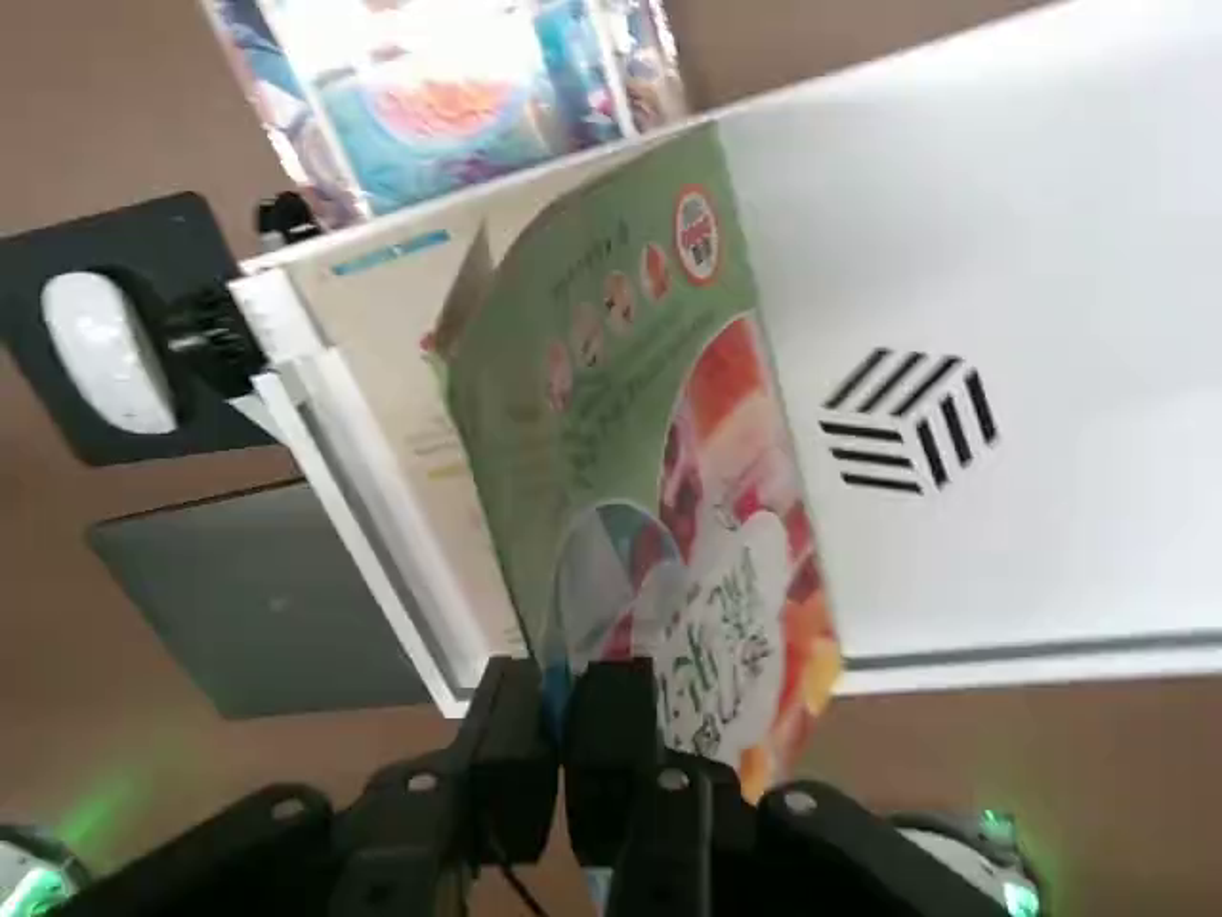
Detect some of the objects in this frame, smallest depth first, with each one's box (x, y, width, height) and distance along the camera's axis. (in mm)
- black mouse pad: [0, 193, 273, 273], 443 mm
- white computer mouse: [40, 271, 136, 163], 454 mm
- gray laptop: [88, 481, 342, 237], 569 mm

